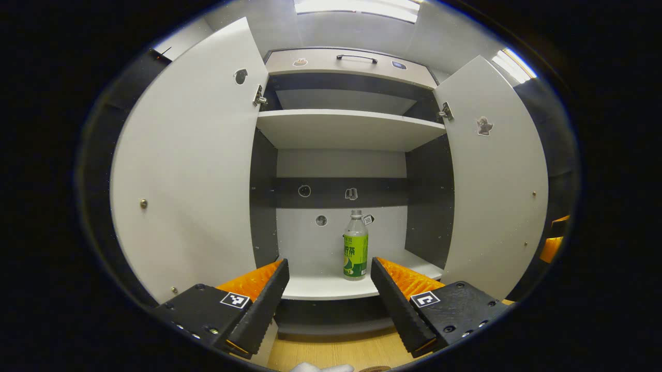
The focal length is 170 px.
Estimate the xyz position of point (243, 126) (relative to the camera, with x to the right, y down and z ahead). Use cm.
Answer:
(-15.0, -11.7, 22.7)

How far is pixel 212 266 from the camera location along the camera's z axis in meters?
0.137

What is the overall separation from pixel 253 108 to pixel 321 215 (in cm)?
41.7

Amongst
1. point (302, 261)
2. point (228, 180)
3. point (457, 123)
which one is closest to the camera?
point (228, 180)

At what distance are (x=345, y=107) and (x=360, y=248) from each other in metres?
0.487

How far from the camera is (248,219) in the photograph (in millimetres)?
263

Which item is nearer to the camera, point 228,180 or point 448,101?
point 228,180

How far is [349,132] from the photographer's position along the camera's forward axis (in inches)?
15.59

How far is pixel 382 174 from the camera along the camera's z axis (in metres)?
0.579

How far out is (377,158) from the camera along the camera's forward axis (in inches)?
22.74

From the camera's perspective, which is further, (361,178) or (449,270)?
(361,178)

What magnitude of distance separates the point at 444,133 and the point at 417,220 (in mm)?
335

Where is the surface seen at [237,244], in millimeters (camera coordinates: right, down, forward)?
(-149, 97, 213)

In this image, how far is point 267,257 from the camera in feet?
1.281

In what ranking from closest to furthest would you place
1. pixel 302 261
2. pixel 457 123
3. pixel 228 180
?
pixel 228 180, pixel 457 123, pixel 302 261

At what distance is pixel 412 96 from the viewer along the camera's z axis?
38.5 cm

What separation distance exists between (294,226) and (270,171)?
0.713 ft

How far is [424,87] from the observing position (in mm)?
327

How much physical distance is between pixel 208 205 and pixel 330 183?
1.397 ft

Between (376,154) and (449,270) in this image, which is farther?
(376,154)

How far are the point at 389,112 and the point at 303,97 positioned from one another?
12.15 inches

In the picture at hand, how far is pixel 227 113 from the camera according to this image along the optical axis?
172 millimetres

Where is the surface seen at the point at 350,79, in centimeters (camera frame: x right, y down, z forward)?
(3.9, -31.2, 33.1)
